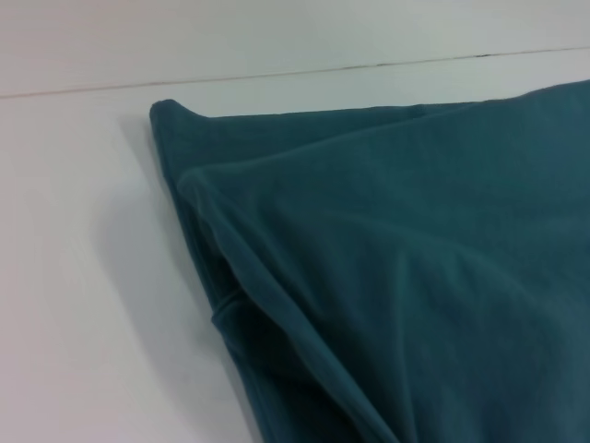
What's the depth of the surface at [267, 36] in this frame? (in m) The surface at [267, 36] sits about 0.406 meters away.
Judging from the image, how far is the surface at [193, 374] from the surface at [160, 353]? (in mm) Around 15 millimeters.
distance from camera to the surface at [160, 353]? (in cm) Close to 22.3 centimeters.
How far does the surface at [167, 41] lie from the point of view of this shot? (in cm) That's 36.8 centimeters.
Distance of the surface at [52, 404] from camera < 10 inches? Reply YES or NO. YES
